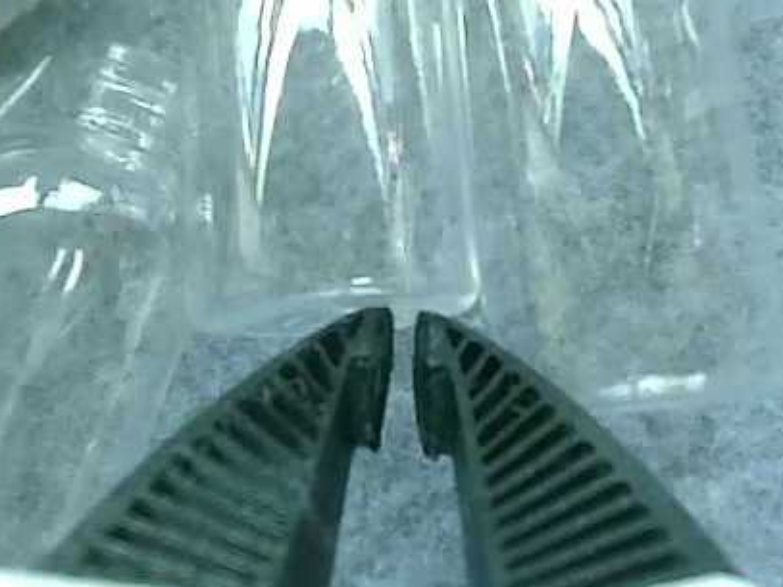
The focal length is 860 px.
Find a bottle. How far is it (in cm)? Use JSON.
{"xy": [333, 178], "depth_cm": 15.3}
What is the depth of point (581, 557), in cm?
8.2
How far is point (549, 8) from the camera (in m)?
0.157
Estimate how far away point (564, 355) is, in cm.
14.3
